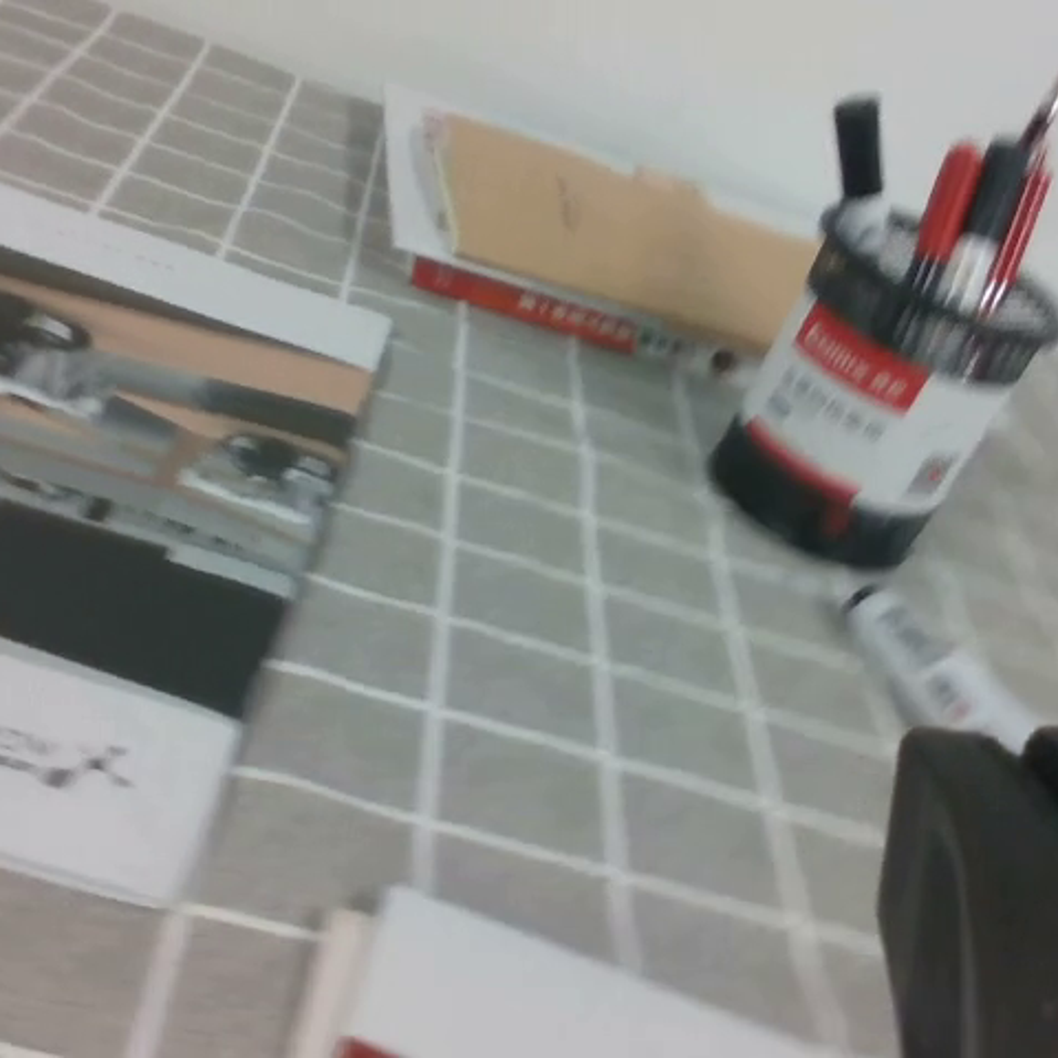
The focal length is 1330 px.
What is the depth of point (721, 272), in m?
0.609
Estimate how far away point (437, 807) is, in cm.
31.1
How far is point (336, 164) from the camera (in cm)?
63.2
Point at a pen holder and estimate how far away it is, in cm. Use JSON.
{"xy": [882, 408], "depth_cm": 44.7}
